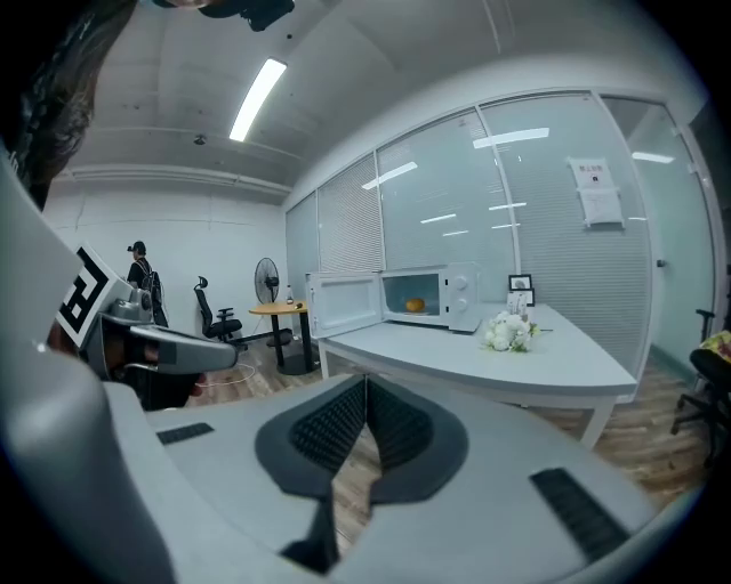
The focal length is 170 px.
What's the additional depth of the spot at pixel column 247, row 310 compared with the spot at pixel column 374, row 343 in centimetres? 196.5
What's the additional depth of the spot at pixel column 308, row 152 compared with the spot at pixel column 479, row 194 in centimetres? 126.2
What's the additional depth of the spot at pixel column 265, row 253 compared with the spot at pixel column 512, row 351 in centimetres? 239.1
